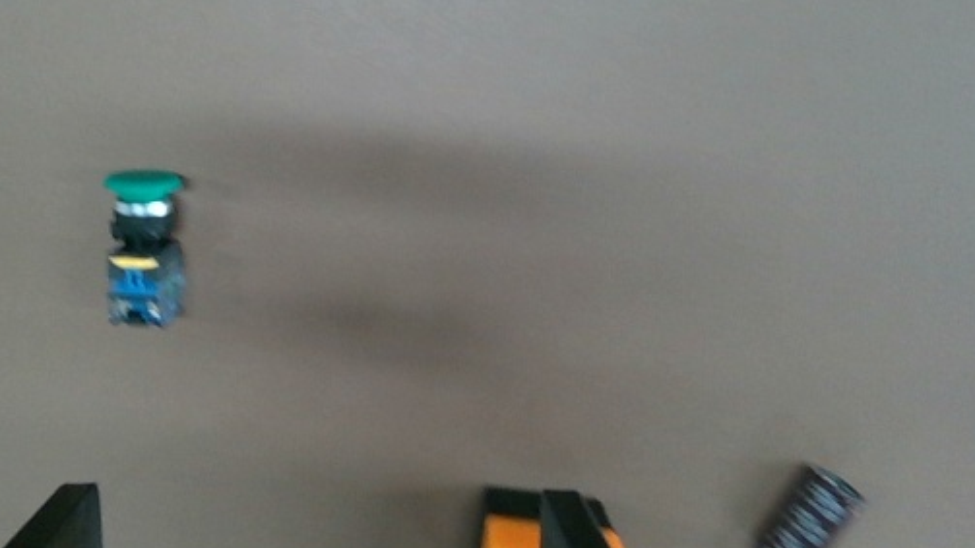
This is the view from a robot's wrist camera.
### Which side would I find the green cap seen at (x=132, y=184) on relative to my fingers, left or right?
Left.

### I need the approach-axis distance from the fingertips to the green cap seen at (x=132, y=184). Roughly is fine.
23 centimetres.

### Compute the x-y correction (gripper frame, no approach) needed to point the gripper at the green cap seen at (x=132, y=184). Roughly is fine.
Left: 11 centimetres, up: 6 centimetres.

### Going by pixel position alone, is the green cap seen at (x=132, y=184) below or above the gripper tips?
Above.

